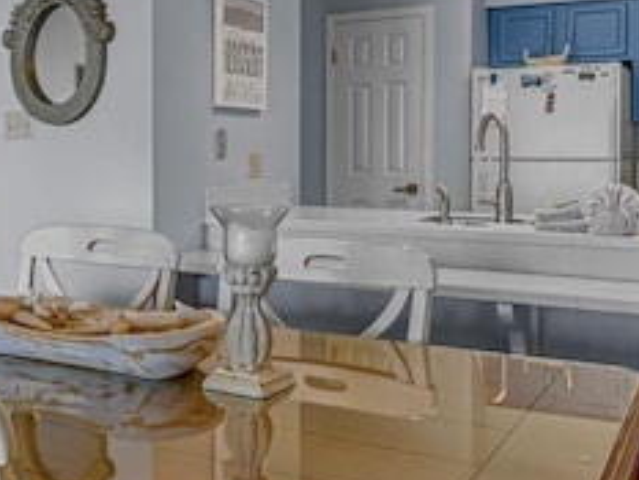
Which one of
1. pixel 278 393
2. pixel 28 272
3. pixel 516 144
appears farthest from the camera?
pixel 516 144

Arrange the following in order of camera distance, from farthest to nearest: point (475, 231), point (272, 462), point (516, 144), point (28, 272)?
point (516, 144) > point (475, 231) > point (28, 272) > point (272, 462)

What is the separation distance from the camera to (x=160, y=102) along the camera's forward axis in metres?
3.37

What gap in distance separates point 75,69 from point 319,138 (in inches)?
105

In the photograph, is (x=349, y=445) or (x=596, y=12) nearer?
(x=349, y=445)

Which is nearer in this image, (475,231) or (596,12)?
(475,231)

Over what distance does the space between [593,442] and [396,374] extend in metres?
0.42

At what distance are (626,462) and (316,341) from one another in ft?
2.40

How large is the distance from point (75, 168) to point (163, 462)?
8.31 feet

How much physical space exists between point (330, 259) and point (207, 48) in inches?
67.7

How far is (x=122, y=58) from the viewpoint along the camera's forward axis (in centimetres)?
337

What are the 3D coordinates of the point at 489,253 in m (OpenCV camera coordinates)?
(0.53, 0.04, 3.13)

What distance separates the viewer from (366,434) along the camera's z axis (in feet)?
4.26

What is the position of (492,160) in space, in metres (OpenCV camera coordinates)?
(0.96, -0.46, 5.59)

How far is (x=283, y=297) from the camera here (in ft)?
11.3

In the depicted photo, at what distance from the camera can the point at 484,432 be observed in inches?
52.3

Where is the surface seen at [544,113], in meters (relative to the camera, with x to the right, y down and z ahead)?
(1.24, -0.71, 5.55)

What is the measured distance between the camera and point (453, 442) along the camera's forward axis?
128 centimetres

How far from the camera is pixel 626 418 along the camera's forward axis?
1.41m

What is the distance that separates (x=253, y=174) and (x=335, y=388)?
251 cm

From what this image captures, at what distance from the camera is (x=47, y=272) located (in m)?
2.60

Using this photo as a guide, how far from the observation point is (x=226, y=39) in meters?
3.69
